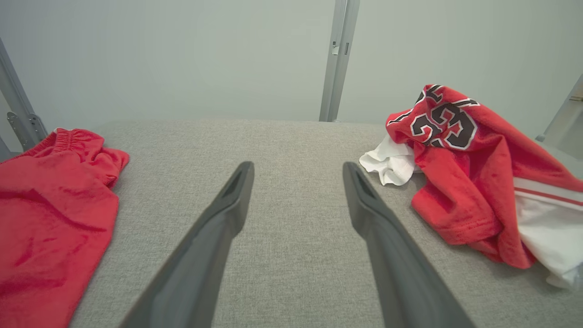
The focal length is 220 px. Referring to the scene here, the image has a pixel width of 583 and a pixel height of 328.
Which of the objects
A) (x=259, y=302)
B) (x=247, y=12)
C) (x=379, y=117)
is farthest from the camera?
(x=379, y=117)

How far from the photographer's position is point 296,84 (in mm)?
614

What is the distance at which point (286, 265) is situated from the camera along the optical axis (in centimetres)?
19.3

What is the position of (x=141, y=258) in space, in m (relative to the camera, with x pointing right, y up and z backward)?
(-0.127, -0.085, -0.188)

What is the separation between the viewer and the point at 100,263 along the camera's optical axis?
0.590 ft

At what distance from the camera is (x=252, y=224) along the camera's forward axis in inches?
8.75

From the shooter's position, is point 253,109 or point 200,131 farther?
point 253,109

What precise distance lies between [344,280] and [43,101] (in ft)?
2.923

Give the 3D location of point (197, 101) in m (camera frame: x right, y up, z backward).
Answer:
(-0.261, 0.162, -0.622)

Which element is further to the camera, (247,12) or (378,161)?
(247,12)

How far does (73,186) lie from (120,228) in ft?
0.192

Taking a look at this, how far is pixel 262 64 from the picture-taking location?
0.582 meters

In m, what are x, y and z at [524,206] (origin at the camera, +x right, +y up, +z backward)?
(0.220, -0.044, -0.199)

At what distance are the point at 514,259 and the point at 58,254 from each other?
1.269 ft

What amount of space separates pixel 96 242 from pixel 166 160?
12.9 centimetres

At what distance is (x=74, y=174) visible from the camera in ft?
0.682

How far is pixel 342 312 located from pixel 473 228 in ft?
0.483

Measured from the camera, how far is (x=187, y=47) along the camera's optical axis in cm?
55.0

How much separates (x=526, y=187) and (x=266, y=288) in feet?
0.835

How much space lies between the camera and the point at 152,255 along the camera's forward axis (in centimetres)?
19.0

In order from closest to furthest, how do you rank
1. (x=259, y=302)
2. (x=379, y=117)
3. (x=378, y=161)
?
1. (x=259, y=302)
2. (x=378, y=161)
3. (x=379, y=117)

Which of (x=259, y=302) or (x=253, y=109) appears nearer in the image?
(x=259, y=302)

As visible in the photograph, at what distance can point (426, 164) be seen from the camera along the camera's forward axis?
271mm
